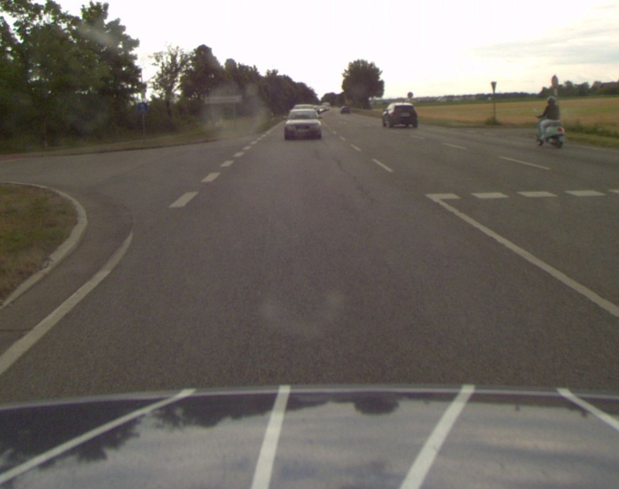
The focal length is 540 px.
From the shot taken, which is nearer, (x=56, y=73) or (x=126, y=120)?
(x=56, y=73)

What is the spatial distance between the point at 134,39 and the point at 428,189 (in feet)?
112

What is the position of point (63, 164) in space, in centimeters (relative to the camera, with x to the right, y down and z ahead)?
(-906, -290, 1936)

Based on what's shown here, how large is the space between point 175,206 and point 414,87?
4842 cm

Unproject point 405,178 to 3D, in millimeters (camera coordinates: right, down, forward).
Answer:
(2065, -1481, 12028)

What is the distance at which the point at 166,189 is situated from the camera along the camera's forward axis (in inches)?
458

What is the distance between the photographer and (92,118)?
35751 millimetres

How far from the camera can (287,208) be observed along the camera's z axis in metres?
9.21

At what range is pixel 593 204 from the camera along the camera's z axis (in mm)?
9000

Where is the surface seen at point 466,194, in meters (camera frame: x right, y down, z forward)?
(2.78, -0.93, 9.93)

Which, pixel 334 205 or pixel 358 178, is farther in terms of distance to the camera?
pixel 358 178

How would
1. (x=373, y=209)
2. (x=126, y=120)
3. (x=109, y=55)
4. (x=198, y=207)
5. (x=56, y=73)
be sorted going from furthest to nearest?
1. (x=126, y=120)
2. (x=109, y=55)
3. (x=56, y=73)
4. (x=198, y=207)
5. (x=373, y=209)

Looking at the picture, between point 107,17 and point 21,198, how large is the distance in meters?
32.0

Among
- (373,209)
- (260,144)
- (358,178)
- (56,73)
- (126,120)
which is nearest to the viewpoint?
(373,209)

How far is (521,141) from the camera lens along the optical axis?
22.3 m

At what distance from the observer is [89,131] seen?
35.4 meters

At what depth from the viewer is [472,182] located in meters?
11.5

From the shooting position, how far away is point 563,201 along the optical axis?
363 inches

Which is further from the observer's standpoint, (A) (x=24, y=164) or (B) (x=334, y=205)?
(A) (x=24, y=164)

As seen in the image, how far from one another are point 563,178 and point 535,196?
95.7 inches

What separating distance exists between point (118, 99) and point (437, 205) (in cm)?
3472

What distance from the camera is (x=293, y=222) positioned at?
8.04 metres

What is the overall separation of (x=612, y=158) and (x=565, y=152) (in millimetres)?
2186
